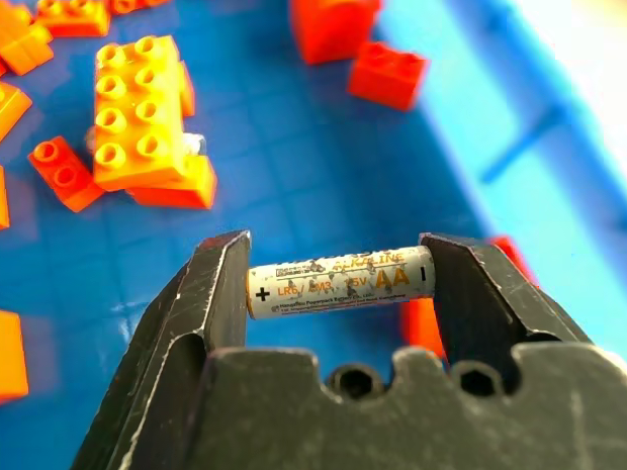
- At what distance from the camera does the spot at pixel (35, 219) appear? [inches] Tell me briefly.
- Maybe 6.3 inches.
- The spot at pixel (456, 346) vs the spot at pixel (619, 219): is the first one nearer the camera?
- Yes.
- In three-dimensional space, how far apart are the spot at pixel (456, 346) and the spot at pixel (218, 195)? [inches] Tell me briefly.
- approx 4.4 inches
